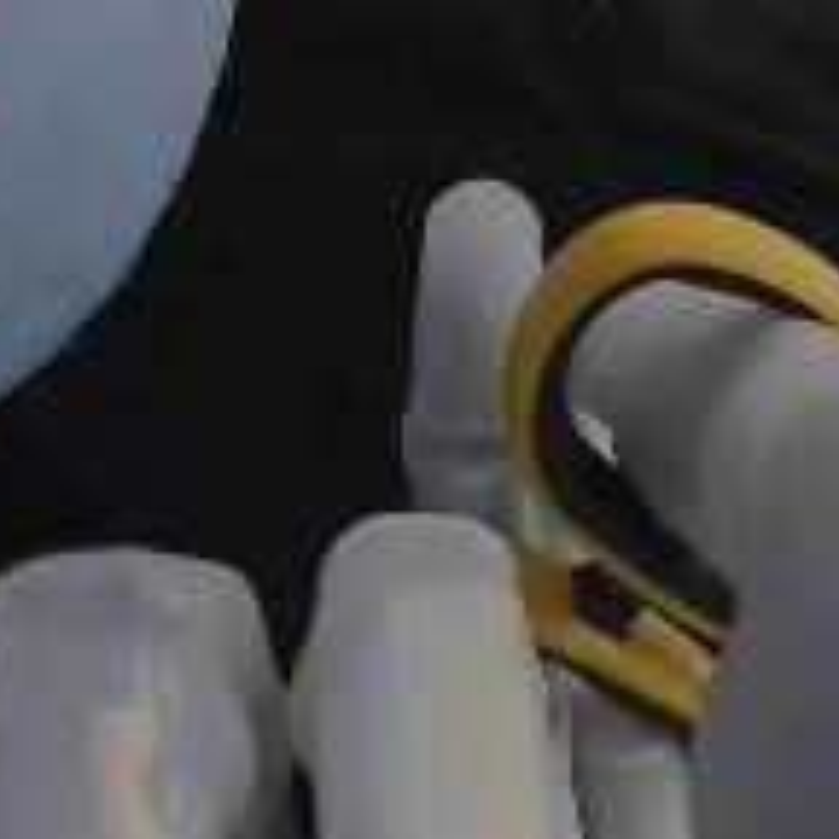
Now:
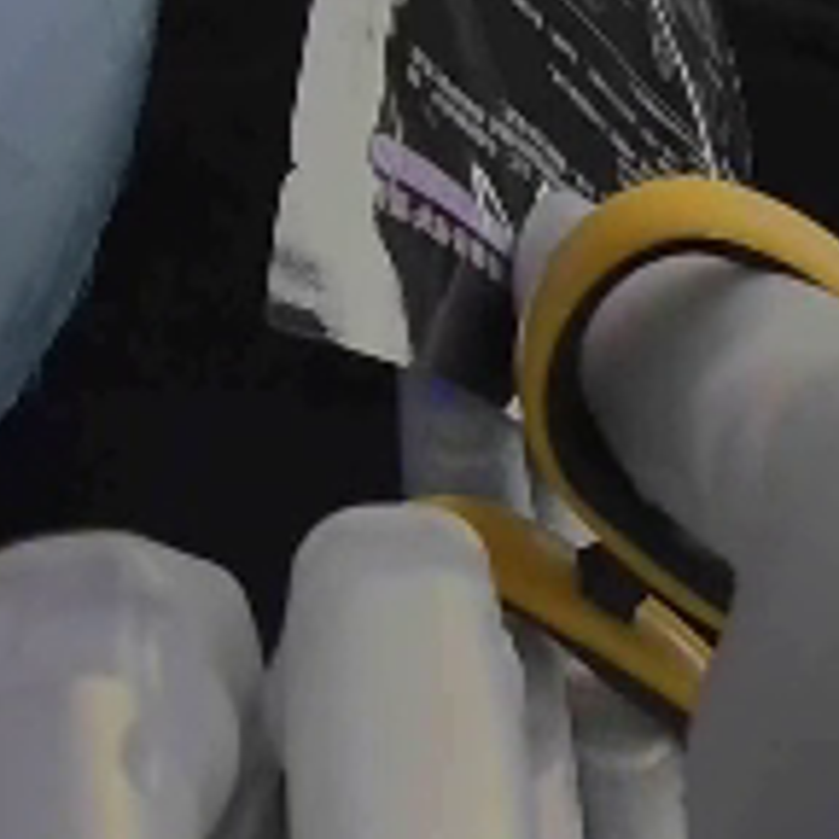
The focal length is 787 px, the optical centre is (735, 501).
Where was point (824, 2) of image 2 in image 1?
out of view
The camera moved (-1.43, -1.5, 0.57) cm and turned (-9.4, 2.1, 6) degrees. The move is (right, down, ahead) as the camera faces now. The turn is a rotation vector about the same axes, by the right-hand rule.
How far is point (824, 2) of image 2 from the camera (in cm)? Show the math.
Same point in image 1: out of view, so can't triangulate
Estimated depth ~ 104.7 cm
